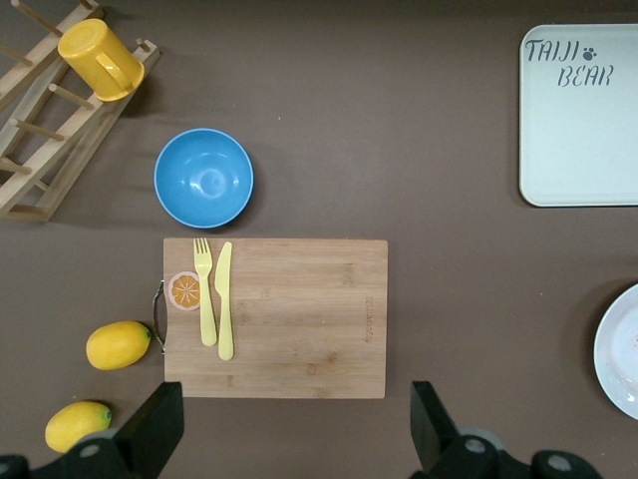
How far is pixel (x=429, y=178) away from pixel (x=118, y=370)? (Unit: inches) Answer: 21.7 inches.
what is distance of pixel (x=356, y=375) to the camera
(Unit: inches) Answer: 22.6 inches.
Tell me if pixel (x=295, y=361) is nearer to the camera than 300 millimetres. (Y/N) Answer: N.
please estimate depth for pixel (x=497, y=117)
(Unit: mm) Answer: 578 millimetres.
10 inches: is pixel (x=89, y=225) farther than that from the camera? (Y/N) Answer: Y.
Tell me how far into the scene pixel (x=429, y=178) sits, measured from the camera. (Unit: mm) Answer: 579 millimetres.
